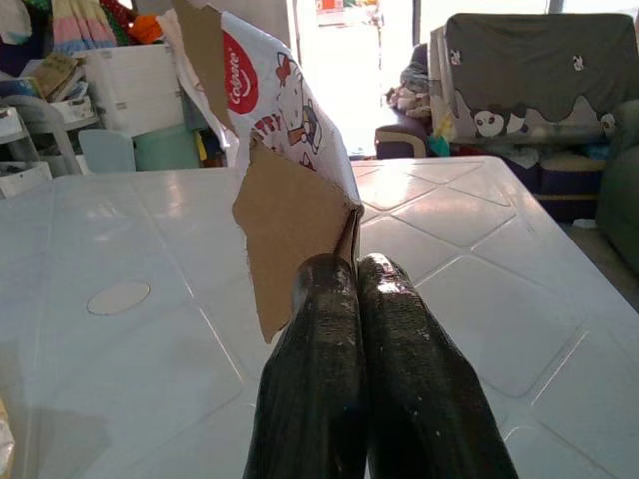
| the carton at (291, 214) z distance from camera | 5.8 in |
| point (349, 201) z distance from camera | 4.3 in |
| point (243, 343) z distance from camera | 10.8 in |
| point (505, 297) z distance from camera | 11.5 in |
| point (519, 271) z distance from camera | 12.8 in |
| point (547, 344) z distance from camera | 9.6 in |
